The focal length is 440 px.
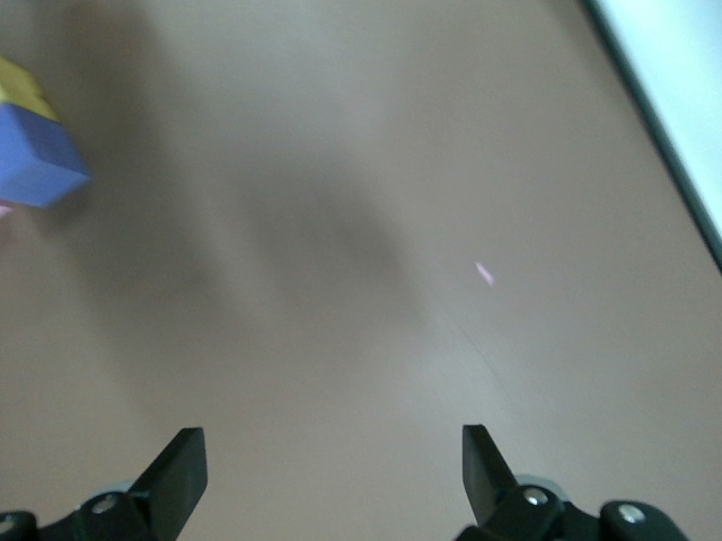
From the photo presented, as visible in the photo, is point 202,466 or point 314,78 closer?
point 202,466

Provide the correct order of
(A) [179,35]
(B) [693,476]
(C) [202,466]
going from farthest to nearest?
(A) [179,35]
(B) [693,476]
(C) [202,466]

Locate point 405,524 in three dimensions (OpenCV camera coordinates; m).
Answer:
(0.038, 0.230, 0.394)

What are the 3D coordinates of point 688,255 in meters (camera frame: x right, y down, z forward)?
(0.284, -0.015, 0.377)

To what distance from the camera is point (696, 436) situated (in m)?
0.374

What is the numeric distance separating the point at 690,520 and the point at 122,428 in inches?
20.42

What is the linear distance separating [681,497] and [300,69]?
512mm

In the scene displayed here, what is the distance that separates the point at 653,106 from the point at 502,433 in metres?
0.319

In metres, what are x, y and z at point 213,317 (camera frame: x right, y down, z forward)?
(-0.141, 0.042, 0.410)

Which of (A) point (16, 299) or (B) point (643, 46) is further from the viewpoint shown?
(A) point (16, 299)

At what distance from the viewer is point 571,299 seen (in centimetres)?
38.5

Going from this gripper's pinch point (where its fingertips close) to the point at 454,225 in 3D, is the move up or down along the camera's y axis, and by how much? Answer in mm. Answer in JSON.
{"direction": "up", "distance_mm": 102}

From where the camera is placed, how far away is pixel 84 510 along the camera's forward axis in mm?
101

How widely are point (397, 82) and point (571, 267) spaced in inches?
9.04

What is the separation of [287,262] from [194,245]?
0.091 m

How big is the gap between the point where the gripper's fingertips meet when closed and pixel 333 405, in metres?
0.245

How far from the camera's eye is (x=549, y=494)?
0.104 m

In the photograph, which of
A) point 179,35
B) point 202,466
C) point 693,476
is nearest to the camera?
point 202,466

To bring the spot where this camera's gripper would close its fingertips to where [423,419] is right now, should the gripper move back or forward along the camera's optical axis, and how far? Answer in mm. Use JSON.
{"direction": "forward", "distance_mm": 230}

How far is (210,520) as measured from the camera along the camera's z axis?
407mm

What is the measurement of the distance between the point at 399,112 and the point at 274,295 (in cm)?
20.5

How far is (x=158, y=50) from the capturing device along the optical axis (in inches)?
16.51

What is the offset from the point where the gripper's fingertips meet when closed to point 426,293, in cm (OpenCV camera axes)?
(6.8, -4.0, 23.1)

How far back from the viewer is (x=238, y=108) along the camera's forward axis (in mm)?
412

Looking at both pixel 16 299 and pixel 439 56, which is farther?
pixel 16 299

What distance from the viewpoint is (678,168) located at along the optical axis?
0.378 m

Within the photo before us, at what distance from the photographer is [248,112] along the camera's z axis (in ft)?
1.349
